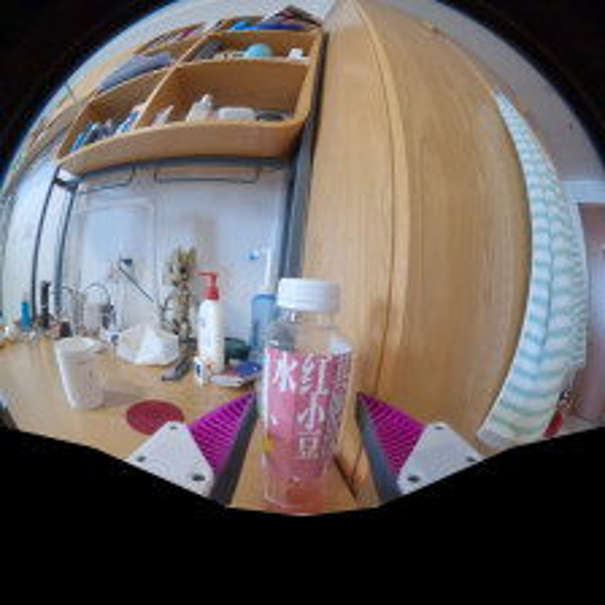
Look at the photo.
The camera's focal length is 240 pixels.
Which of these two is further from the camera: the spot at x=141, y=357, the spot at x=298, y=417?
Comparing the spot at x=141, y=357 with the spot at x=298, y=417, the object at greater depth is the spot at x=141, y=357.
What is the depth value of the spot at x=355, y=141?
The estimated depth of the spot at x=355, y=141 from the camera is 24.2 centimetres.
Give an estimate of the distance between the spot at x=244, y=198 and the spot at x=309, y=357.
The 3D distance between the spot at x=244, y=198 and the spot at x=309, y=357 comes to 62.9 centimetres.
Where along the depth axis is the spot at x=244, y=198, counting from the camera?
The spot at x=244, y=198 appears at a camera distance of 62.7 centimetres.
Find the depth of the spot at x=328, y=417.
The z-distance from the camera to the spot at x=328, y=417 is 12.7 centimetres.
